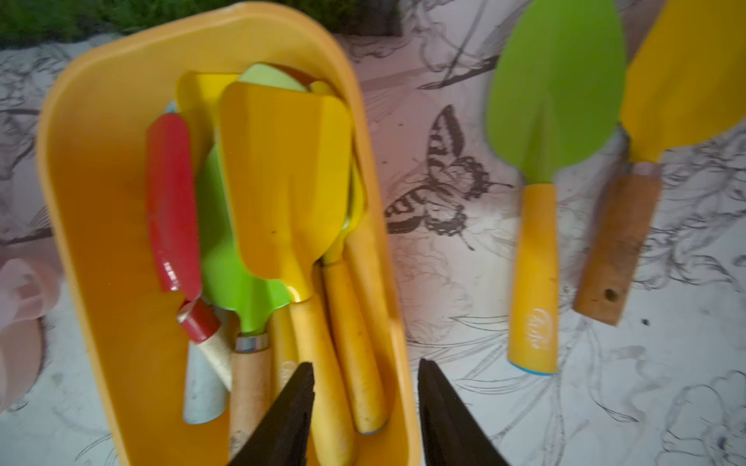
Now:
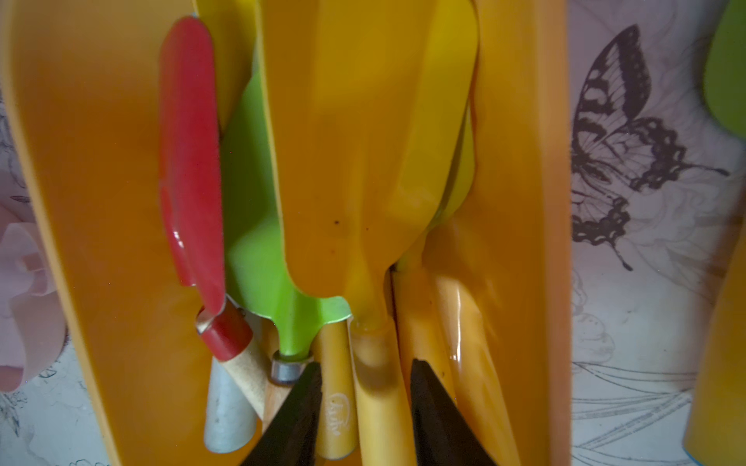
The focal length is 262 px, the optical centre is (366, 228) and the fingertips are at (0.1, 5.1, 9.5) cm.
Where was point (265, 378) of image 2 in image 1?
[231, 353]
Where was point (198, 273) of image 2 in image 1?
[180, 277]
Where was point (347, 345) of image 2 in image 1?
[290, 321]
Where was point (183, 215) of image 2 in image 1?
[169, 236]
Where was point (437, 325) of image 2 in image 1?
[354, 300]
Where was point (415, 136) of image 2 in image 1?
[320, 177]
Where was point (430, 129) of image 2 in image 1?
[329, 172]
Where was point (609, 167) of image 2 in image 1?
[450, 186]
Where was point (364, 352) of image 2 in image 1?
[298, 316]
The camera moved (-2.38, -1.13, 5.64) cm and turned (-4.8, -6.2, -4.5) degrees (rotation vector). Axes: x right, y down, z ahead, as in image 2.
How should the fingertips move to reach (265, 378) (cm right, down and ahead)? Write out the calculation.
Match in image 1: (231, 353)
Lens distortion: small
Without the rotation = (231, 353) rotated by (4.8, 6.2, 4.5) degrees = (261, 313)
Shift in y = 313 - 378 = -65 px
Pixels from centre = 313 - 228 = 85 px
Depth = (focal length · move down - pixels from centre · move ahead) / shift = (262 · (-1.13) - 85 · 5.64) / (-65) = (-296.06 - 479.4) / (-65) = -775.46 / (-65) = 11.9 cm
Right of the camera ≈ -4.6 cm
Down from the camera ≈ 6.3 cm
Offset = (right, down, depth) - fingertips = (-4.6, 6.3, 11.9) - (0.1, 5.1, 9.5) = (-4.7, 1.2, 2.4) cm
Between the fingers? no
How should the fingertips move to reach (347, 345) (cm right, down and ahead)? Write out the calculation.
Match in image 1: (290, 321)
Lens distortion: small
Without the rotation = (290, 321) rotated by (4.8, 6.2, 4.5) degrees = (316, 290)
Shift in y = 290 - 345 = -55 px
Pixels from centre = 290 - 228 = 62 px
Depth = (focal length · move down - pixels from centre · move ahead) / shift = (262 · (-1.13) - 62 · 5.64) / (-55) = (-296.06 - 349.68) / (-55) = -645.74 / (-55) = 11.7 cm
Right of the camera ≈ -0.8 cm
Down from the camera ≈ 4.8 cm
Offset = (right, down, depth) - fingertips = (-0.8, 4.8, 11.7) - (0.1, 5.1, 9.5) = (-0.9, -0.3, 2.2) cm
Between the fingers? no
